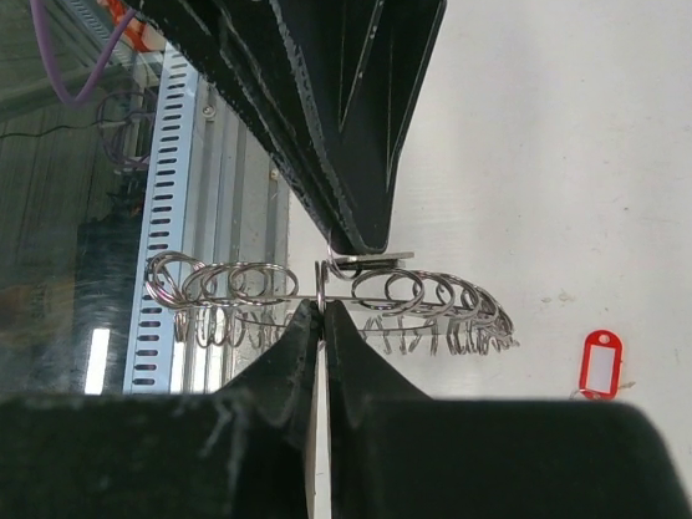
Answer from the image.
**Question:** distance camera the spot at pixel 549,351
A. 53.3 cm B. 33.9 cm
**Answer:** B

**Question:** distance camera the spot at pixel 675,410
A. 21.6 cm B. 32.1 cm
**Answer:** B

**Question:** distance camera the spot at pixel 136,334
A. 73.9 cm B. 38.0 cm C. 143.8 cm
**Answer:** B

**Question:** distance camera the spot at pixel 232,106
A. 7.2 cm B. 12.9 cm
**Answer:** B

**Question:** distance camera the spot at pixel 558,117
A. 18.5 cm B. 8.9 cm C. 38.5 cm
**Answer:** C

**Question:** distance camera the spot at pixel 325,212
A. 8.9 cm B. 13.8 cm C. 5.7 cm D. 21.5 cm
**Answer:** B

